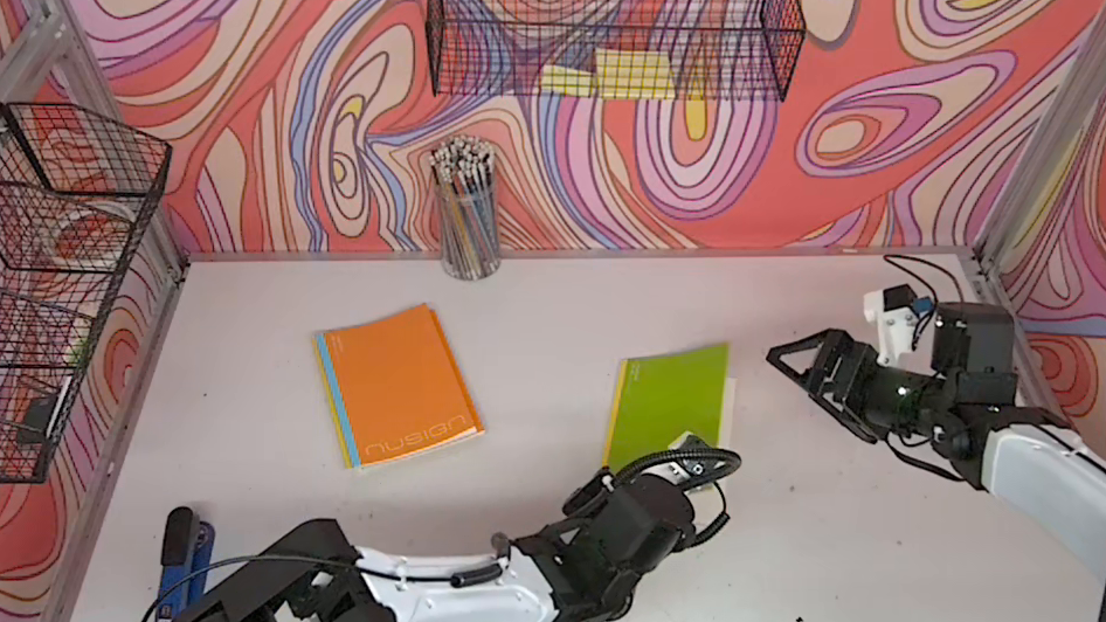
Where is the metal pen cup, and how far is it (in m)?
(469, 192), 1.090 m
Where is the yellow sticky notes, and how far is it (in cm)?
(637, 77), 84.1 cm
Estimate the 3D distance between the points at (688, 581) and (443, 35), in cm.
64.5
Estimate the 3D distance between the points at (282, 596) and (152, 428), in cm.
67.4
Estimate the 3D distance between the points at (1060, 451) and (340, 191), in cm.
90.7
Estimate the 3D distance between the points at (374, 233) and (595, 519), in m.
0.680
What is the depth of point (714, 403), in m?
0.960
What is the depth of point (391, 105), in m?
1.075
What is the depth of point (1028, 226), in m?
1.189
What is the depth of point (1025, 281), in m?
1.195
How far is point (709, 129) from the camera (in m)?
1.117
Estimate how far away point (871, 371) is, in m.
0.819
